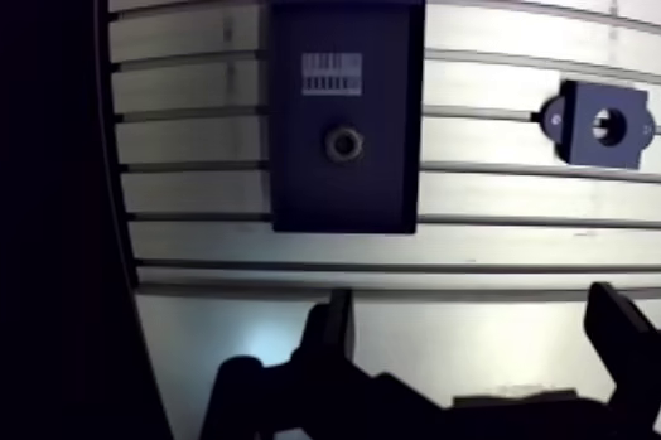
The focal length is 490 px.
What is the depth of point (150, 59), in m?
0.389
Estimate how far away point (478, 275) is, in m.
0.471
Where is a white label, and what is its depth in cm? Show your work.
Position in the image: (329, 68)
Edges: (303, 74), (361, 74)
Size in the image = 361 - 303 = 58 px
Real size: about 4.9 cm
Distance = focal length * real size / size in the image = 490 * 4.9 / 58 = 41.4 cm
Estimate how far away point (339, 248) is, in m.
0.457
